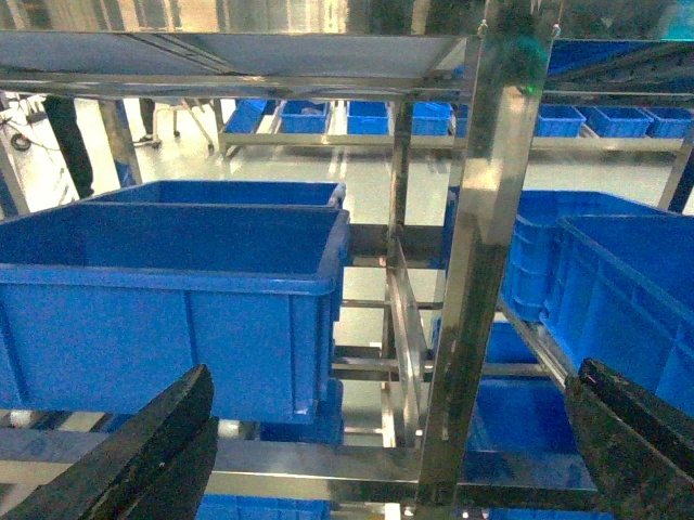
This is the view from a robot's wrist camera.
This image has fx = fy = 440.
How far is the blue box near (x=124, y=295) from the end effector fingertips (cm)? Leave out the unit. 39.2
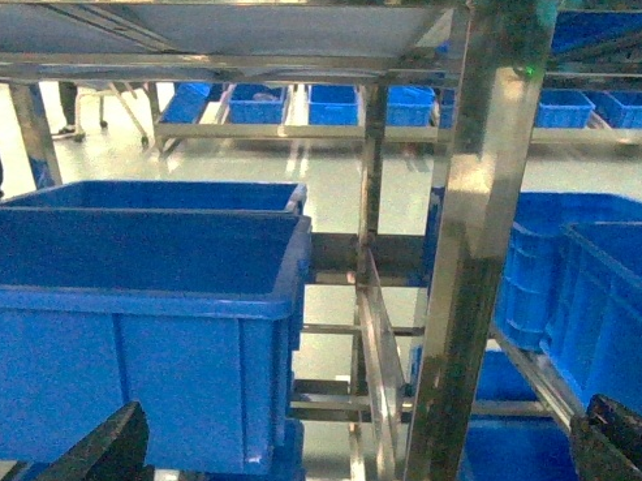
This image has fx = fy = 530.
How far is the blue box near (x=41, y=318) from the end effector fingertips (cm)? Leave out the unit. 39.3
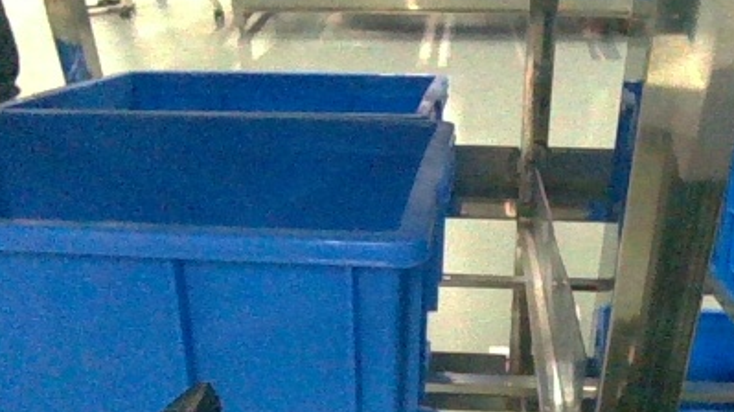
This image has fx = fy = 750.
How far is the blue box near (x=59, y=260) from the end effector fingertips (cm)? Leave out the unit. 39.5
